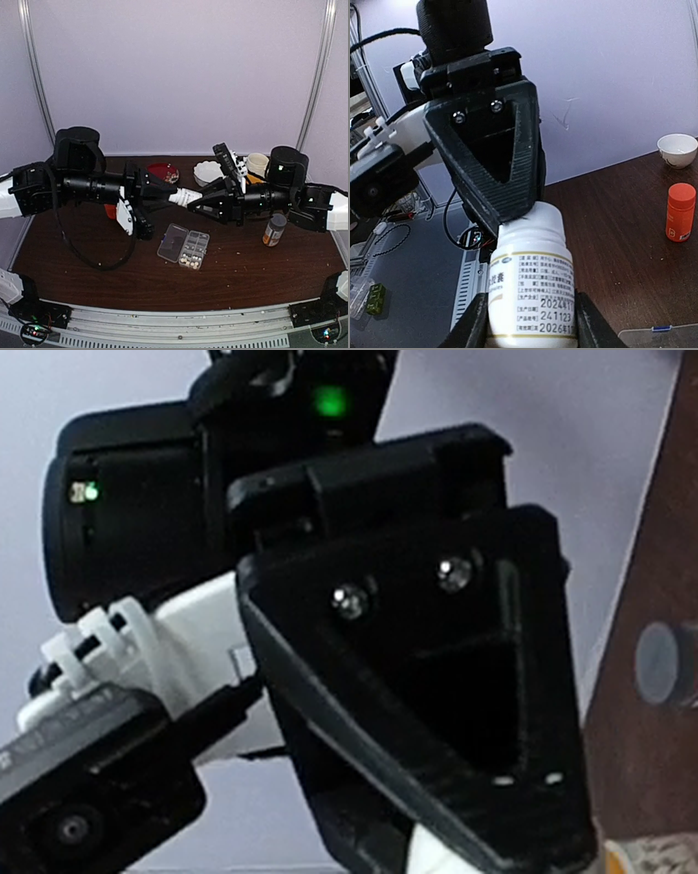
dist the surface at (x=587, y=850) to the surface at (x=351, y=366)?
approx 7.4 inches

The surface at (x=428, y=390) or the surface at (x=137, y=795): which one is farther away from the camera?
the surface at (x=428, y=390)

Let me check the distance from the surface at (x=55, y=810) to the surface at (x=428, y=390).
That's roughly 22.8 inches.

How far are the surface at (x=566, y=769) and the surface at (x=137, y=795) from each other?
Around 3.8 inches, point to point.

